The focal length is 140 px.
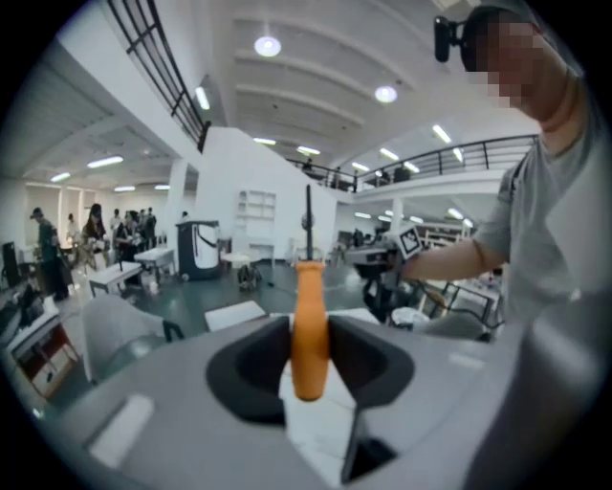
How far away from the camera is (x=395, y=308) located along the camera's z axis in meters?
1.17

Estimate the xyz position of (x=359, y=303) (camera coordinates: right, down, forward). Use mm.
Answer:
(831, 931, 2115)

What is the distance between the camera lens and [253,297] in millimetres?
2037

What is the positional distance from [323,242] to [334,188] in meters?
3.15

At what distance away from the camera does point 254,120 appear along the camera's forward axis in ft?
16.88

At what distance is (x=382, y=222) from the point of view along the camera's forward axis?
8216 mm

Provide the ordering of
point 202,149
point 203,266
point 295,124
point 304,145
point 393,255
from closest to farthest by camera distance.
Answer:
point 393,255 < point 203,266 < point 202,149 < point 295,124 < point 304,145

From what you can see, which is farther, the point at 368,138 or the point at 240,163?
the point at 368,138

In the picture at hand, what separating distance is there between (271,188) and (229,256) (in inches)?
96.63

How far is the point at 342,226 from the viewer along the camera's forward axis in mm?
7322

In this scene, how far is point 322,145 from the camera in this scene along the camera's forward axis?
6971 millimetres

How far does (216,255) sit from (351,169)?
8.86 m

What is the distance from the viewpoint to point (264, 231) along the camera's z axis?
3.66 metres

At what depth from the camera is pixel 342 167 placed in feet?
24.75

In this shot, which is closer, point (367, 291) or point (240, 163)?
point (367, 291)

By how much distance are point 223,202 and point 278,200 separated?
1.42 meters

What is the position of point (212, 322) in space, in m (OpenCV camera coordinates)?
(-0.279, 0.232, 0.354)
